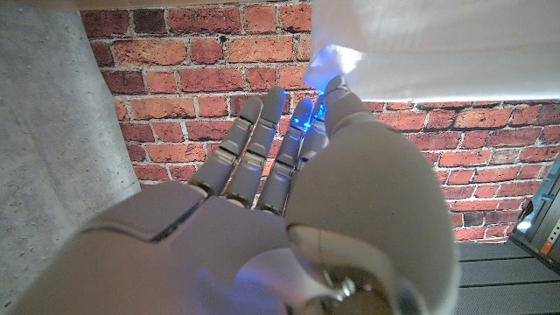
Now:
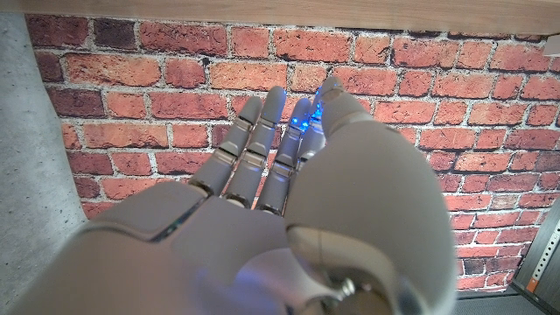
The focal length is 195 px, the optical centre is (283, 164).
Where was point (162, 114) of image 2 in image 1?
[189, 88]
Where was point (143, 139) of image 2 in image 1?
[175, 111]
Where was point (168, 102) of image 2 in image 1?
[193, 77]
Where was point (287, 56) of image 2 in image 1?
[292, 28]
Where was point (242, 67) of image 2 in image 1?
[254, 42]
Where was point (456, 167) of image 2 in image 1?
[455, 124]
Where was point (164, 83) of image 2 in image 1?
[190, 61]
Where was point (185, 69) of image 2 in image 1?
[206, 47]
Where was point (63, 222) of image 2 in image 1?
[120, 182]
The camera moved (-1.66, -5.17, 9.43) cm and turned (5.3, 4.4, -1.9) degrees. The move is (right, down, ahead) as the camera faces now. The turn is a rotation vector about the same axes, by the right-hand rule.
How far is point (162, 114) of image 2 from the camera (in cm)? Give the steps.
Same point in image 1: (189, 88)
Lens distortion: small, but non-square pixels can throw off triangulation
Depth by eye ≈ 48.3 cm
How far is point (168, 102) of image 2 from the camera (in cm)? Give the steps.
Same point in image 1: (193, 77)
Lens distortion: small, but non-square pixels can throw off triangulation
Depth by eye ≈ 47.6 cm
